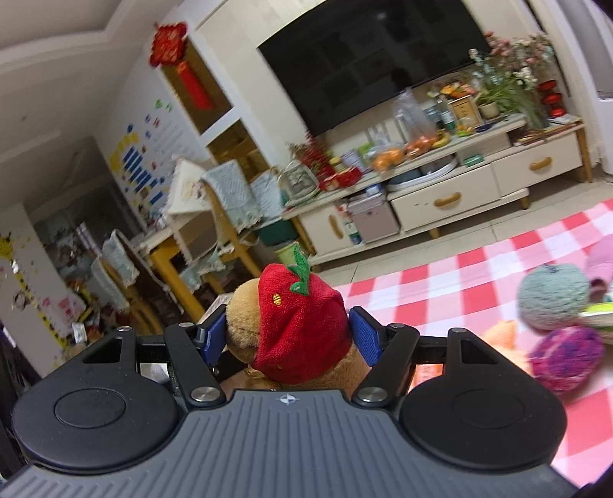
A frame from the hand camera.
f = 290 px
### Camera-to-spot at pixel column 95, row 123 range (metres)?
Around 2.35m.

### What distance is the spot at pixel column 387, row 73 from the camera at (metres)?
Around 1.20m.

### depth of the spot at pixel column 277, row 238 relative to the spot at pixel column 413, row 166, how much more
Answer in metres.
Close to 0.54m.

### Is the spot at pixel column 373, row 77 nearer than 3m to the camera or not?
Yep

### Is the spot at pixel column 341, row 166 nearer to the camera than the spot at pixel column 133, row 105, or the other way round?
I'd say the spot at pixel column 341, row 166.

